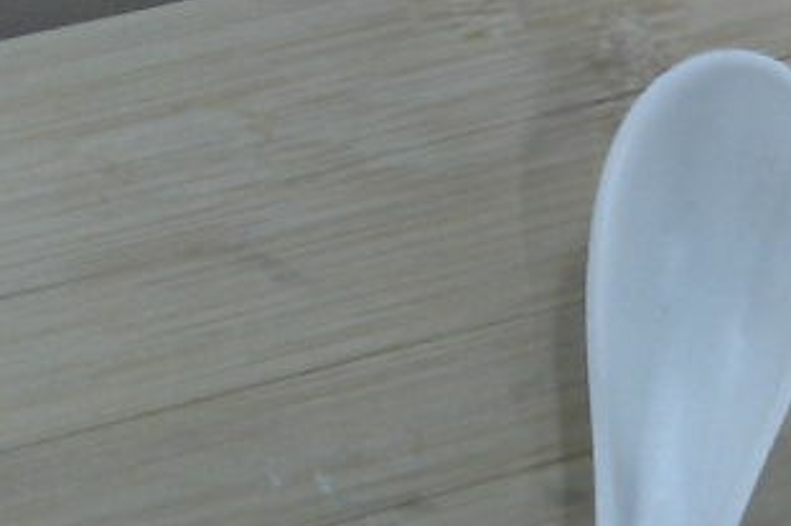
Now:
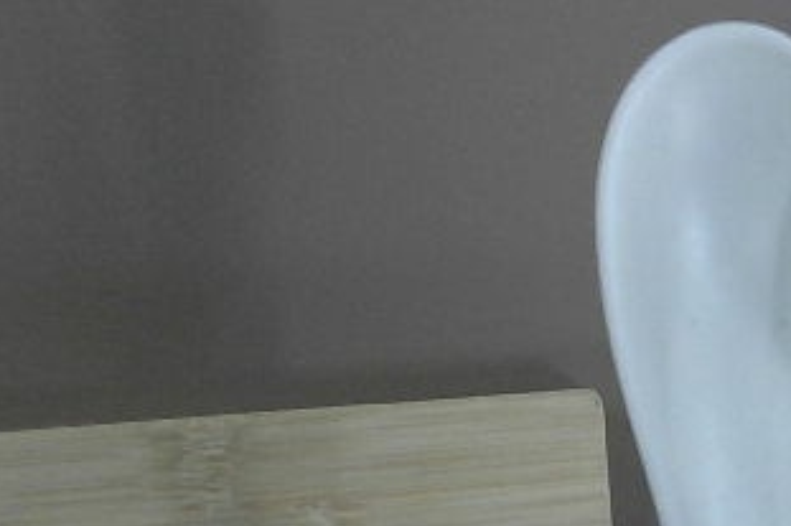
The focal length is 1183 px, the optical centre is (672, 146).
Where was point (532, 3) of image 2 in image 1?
out of view
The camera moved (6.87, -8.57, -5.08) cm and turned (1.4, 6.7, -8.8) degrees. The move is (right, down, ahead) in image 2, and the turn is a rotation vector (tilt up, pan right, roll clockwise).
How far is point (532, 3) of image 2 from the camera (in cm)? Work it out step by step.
Match in image 1: out of view, so can't triangulate
Depth by eye ≈ 29.5 cm
